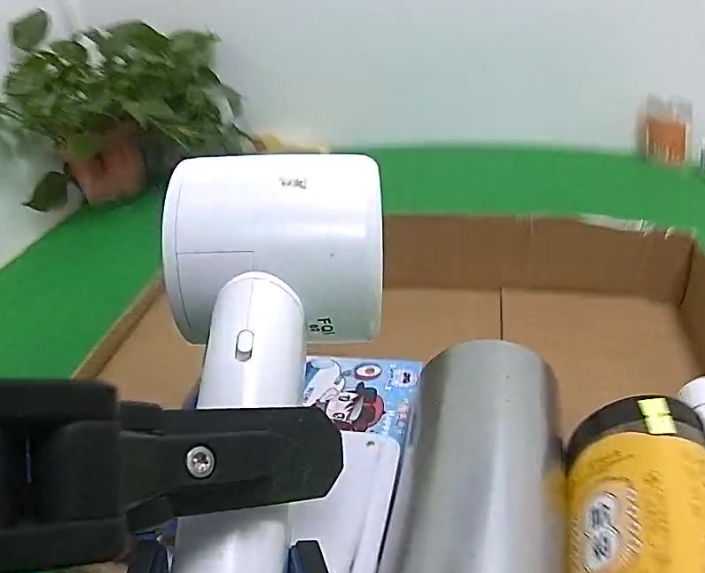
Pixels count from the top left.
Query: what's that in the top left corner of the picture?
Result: it's a leafy green plant in a reddish-brown pot.
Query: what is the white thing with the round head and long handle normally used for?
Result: drying hair
Query: Looking at this photo, what's the depth of the dryer located at (270, 239)?
Result: 14.1 centimeters.
Query: Is it the spot at pixel (459, 291) or the spot at pixel (568, 148) that's farther from the camera?
Result: The spot at pixel (568, 148).
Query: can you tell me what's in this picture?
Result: a black gripper is at a white hair dryer over a cardboard box that also holds a silver cylinder and a yellow container with a black lid, with a green surface and a potted plant behind.
